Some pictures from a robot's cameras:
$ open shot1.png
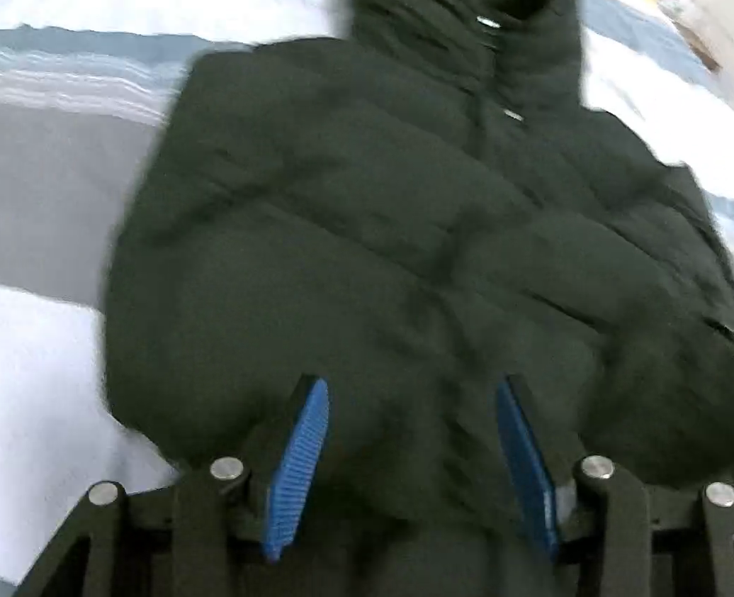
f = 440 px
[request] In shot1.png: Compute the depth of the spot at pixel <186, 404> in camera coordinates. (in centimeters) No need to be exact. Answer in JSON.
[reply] {"estimate_cm": 16}
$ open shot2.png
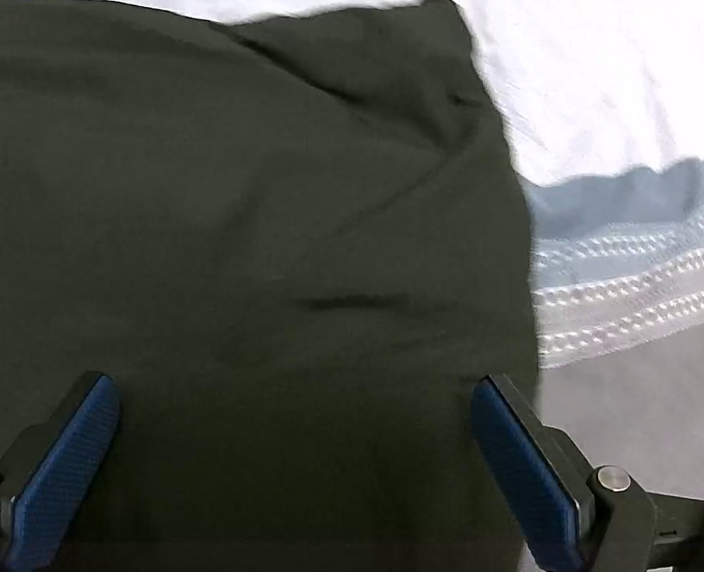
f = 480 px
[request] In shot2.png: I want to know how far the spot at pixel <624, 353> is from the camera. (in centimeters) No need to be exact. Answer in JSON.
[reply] {"estimate_cm": 21}
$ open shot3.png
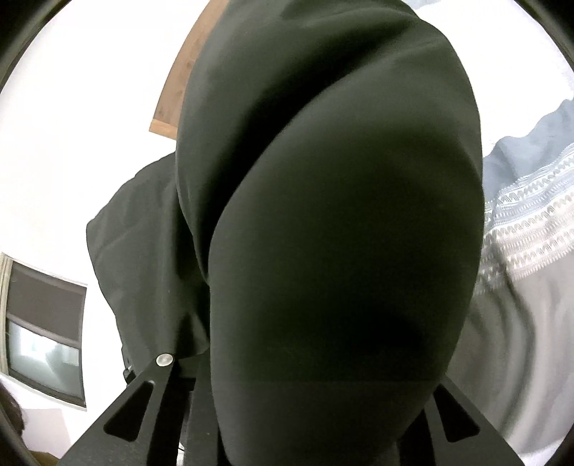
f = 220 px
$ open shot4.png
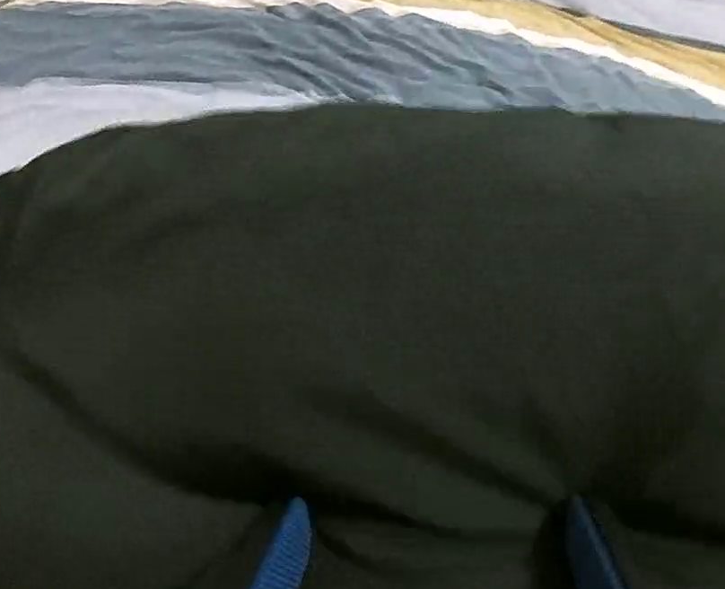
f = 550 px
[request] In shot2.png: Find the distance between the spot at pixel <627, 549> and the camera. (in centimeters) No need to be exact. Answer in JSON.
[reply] {"estimate_cm": 6}
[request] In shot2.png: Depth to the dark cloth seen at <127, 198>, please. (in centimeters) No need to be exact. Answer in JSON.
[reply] {"estimate_cm": 14}
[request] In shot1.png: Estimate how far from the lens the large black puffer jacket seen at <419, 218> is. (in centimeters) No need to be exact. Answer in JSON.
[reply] {"estimate_cm": 21}
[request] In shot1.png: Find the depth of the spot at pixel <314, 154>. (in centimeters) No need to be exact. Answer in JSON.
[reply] {"estimate_cm": 22}
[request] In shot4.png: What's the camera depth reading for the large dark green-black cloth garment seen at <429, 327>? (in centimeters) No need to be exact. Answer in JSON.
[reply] {"estimate_cm": 11}
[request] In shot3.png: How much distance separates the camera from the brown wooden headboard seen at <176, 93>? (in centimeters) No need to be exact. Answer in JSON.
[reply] {"estimate_cm": 105}
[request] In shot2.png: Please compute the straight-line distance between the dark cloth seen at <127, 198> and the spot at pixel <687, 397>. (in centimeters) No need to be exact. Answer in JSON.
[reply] {"estimate_cm": 26}
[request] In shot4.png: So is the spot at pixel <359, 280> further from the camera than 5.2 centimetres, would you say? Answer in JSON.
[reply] {"estimate": true}
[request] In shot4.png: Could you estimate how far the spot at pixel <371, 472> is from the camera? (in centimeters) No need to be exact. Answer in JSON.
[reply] {"estimate_cm": 11}
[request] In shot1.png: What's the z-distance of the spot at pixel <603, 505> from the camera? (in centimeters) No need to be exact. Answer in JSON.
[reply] {"estimate_cm": 6}
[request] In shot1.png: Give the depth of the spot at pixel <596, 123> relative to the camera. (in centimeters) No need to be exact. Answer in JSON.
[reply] {"estimate_cm": 37}
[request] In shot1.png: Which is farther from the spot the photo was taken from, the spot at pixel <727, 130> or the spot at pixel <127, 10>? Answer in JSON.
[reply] {"estimate": "spot at pixel <727, 130>"}
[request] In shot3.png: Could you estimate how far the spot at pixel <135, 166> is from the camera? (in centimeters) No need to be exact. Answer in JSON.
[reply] {"estimate_cm": 157}
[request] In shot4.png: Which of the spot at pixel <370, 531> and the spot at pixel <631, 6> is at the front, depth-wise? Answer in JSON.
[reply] {"estimate": "spot at pixel <370, 531>"}
